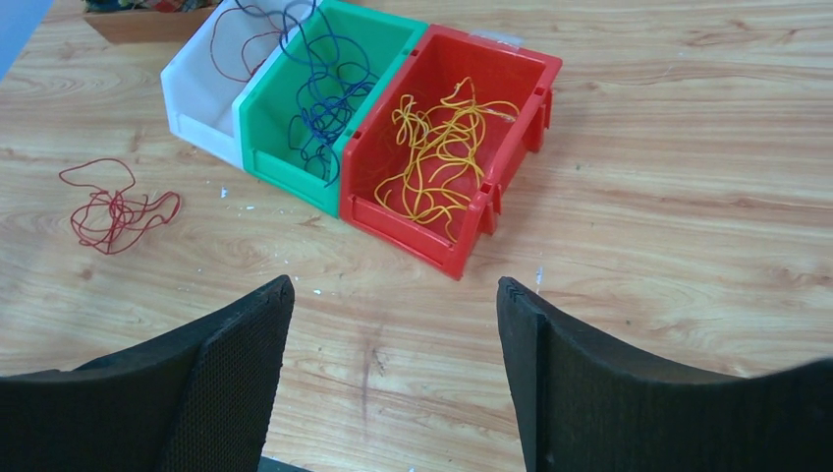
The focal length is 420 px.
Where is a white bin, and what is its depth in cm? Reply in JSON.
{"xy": [203, 95], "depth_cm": 46.4}
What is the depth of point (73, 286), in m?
0.449
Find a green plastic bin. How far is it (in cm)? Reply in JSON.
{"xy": [386, 33], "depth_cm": 38.8}
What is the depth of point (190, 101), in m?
0.452
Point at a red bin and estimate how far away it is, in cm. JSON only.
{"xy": [513, 73], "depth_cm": 34.3}
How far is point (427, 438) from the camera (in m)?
0.311
